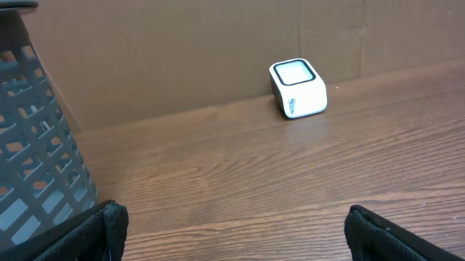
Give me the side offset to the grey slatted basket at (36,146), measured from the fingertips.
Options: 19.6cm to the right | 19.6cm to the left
19.6cm to the left

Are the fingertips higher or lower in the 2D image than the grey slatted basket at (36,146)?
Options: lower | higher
lower

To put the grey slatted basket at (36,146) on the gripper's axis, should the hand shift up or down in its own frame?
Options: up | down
down

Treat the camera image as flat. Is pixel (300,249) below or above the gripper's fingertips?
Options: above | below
below

